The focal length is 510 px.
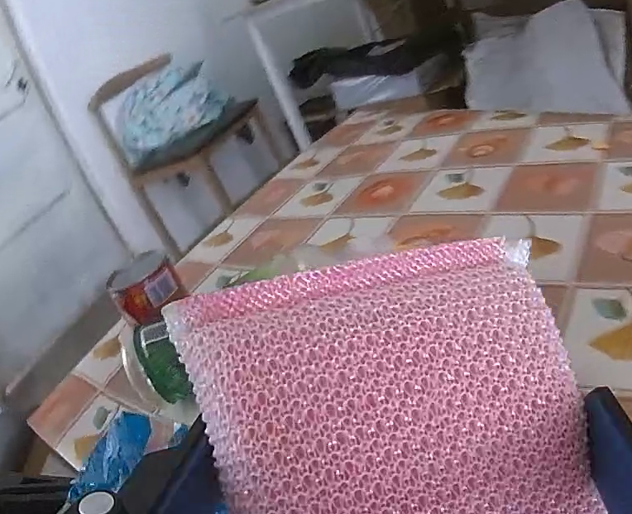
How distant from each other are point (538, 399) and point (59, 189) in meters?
2.139

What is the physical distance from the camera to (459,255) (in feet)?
0.374

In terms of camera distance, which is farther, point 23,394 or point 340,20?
point 340,20

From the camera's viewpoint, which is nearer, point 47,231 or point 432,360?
point 432,360

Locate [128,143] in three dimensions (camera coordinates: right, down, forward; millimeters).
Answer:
(-679, -399, 1708)

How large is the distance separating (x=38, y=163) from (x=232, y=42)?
101.4 centimetres

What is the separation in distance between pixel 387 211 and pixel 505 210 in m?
0.139

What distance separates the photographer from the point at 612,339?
289 millimetres

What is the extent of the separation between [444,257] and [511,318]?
2.1 centimetres

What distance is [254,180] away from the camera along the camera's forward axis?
223.3cm

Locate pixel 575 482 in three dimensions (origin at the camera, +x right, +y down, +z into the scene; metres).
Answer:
(0.055, 0.050, 0.093)

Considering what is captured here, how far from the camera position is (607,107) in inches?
55.82

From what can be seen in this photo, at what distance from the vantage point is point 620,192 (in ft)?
1.367

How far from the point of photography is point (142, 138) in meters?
1.702

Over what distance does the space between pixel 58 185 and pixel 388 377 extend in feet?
6.945

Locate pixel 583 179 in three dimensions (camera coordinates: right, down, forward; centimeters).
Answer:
(26.8, -8.2, 46.1)

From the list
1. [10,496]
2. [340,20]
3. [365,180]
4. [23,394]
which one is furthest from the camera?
[340,20]

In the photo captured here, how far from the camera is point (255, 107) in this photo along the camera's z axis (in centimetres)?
174.2

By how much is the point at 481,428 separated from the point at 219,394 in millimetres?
54

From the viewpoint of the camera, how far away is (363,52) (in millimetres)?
1586

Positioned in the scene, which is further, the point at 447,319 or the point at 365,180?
the point at 365,180

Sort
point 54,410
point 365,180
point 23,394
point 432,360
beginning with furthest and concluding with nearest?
1. point 23,394
2. point 365,180
3. point 54,410
4. point 432,360

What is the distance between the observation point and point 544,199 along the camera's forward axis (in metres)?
0.459
